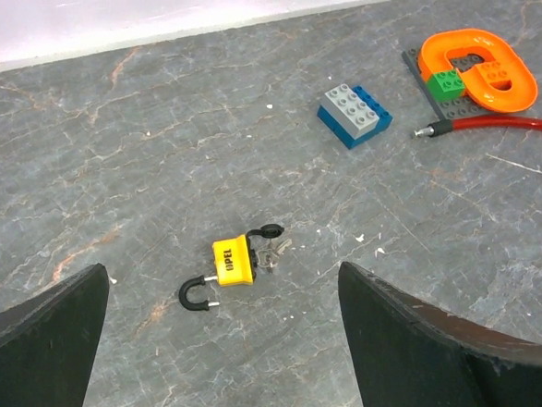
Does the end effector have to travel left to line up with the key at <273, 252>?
no
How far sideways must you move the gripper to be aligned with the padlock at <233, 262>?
right by 0.9 cm
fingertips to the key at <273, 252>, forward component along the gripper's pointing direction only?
approximately 16.6 cm
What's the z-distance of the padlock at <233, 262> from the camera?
approximately 39.3 cm
